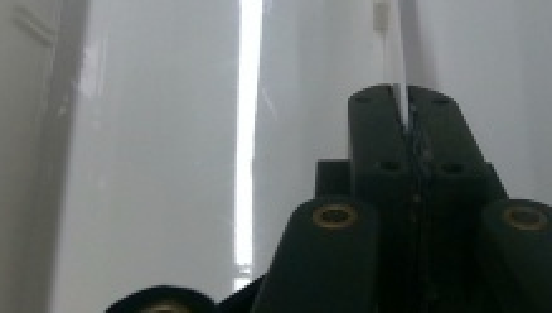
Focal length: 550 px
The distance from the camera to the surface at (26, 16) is 7.8 inches.
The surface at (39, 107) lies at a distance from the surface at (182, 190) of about 2.3 inches.
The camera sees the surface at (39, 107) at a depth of 8.0 inches.
